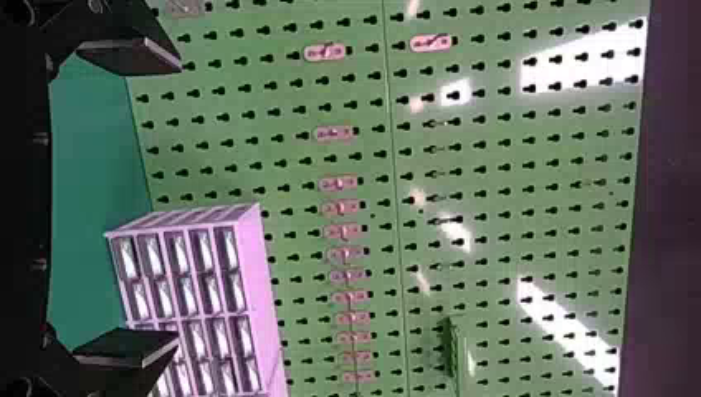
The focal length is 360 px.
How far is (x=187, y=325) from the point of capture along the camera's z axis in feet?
2.019

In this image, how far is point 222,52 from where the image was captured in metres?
0.663

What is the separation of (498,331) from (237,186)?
649 millimetres

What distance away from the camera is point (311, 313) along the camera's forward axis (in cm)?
77.7

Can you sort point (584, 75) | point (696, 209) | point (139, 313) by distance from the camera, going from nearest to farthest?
point (139, 313) → point (584, 75) → point (696, 209)

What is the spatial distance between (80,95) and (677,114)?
183.3 centimetres

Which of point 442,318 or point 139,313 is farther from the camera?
point 442,318

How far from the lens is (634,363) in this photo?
5.286 ft

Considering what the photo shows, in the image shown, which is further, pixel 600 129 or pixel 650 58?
pixel 650 58

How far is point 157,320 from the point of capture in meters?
0.608

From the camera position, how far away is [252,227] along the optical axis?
0.659 meters

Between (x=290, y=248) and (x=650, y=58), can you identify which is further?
(x=650, y=58)

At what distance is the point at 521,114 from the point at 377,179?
1.007 feet

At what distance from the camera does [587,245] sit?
754mm

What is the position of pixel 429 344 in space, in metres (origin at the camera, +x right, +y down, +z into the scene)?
(0.178, 0.323, 0.798)

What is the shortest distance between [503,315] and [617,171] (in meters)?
0.380

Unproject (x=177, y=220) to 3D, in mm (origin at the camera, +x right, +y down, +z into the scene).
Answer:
(-300, 35, 622)

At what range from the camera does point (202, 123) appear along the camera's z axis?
0.691m

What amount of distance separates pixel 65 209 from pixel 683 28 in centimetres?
186.8

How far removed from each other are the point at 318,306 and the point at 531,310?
47.0cm

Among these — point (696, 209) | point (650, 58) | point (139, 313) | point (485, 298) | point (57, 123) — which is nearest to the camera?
point (57, 123)

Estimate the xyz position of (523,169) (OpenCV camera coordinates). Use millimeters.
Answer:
(350, -63, 717)

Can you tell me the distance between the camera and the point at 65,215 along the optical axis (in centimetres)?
50.5
